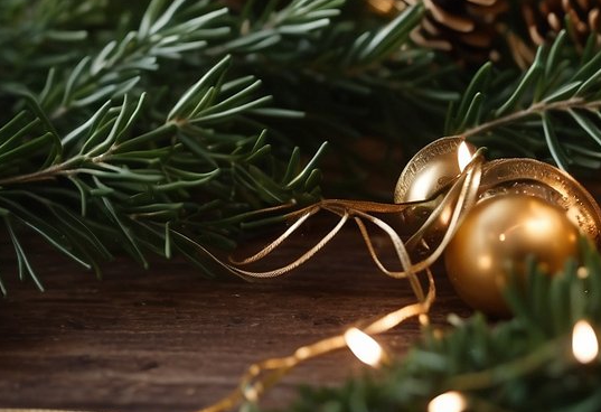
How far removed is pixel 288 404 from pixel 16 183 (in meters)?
0.18

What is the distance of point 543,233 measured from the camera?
58cm

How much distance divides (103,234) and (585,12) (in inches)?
11.4

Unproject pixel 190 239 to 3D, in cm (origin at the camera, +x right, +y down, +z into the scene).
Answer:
(-5, 2, 64)

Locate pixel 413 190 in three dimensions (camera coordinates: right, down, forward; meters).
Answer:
(0.05, -0.01, 0.65)

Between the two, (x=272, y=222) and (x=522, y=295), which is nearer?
(x=522, y=295)

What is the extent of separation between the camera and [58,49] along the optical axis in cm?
80

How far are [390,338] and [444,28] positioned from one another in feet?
0.74

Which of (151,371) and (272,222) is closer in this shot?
(151,371)

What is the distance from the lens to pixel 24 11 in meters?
0.83

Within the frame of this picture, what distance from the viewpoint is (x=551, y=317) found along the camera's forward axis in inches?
19.6

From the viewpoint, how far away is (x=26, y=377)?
0.59m

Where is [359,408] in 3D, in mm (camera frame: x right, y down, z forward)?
(21, 71, 490)

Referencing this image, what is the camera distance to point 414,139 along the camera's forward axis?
2.41 feet

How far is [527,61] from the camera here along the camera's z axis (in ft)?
2.49

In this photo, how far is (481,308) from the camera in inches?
23.8

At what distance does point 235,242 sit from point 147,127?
97mm

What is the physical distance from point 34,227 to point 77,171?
1.3 inches

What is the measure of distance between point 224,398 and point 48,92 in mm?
211

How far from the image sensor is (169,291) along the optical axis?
2.15 ft

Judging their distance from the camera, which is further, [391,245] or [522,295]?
[391,245]
